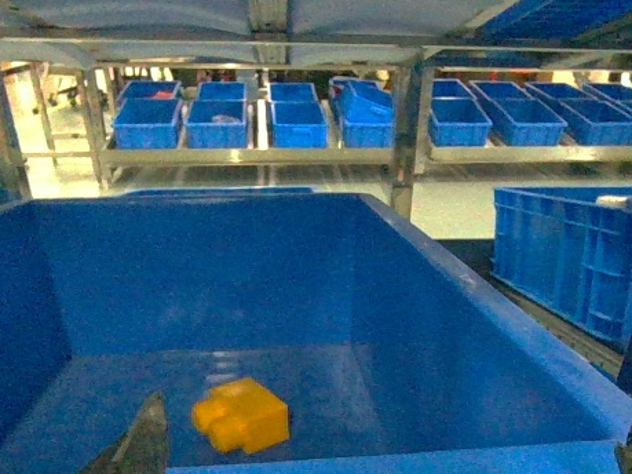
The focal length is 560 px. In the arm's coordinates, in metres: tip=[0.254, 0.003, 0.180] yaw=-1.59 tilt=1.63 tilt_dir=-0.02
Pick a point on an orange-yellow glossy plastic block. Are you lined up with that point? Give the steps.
Orange-yellow glossy plastic block: at (241, 415)
Spot straight below the gripper: below the picture
Error right in the picture ≈ -0.082 m
Error up in the picture ≈ 0.260 m
Picture right, in the arm's axes = (cos(yaw), sin(yaw)) = (cos(-1.59), sin(-1.59)) = (-0.019, -1.000)
Picture up, in the arm's axes = (-sin(yaw), cos(yaw)) = (1.000, -0.019)
Move = error right × picture right + error up × picture up = -0.082 × (-0.019, -1.000) + 0.260 × (1.000, -0.019) = (0.262, 0.077) m
New position = tip + move = (0.254, 0.003) + (0.262, 0.077) = (0.516, 0.080) m
Distance to move = √(0.262² + 0.077²) = 0.273 m
Lined up (within 0.02 m)? 0.273 ≥ 0.02, so no
